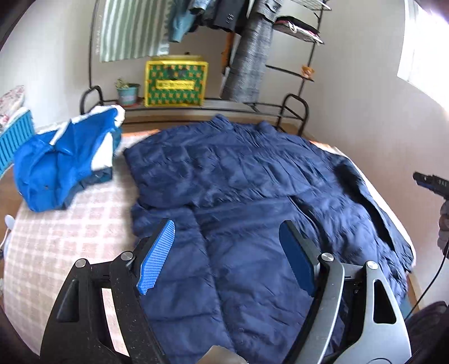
The spot at [174, 144] has a depth from the camera of 41.6 centimetres.
The depth of the spot at [272, 244] is 24.8 centimetres.
Comparing the large navy quilted jacket at [238, 182] with the spot at [235, 65], the object at greater depth is the spot at [235, 65].
In this image, the depth of the yellow crate at [175, 84] is roughly 80.2 centimetres.
In camera coordinates, the spot at [302, 274] has a depth of 6.9 centimetres.
The spot at [106, 123] and the plant pot at [128, 93] are 70.8 centimetres apart.
